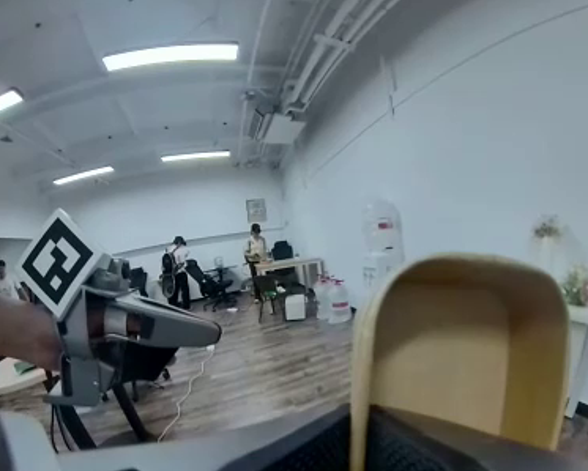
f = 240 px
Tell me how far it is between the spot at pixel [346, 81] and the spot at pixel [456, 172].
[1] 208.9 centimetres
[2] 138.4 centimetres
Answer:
[1] 208.9 centimetres
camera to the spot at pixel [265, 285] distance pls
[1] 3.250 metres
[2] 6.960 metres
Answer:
[1] 3.250 metres
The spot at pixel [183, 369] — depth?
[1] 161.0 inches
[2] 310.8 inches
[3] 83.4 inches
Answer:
[3] 83.4 inches
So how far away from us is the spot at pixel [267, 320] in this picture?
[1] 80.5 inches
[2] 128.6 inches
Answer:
[2] 128.6 inches
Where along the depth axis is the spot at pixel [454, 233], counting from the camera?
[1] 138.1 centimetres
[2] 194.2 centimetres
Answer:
[1] 138.1 centimetres
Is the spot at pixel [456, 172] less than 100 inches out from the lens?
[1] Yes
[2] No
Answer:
[1] Yes
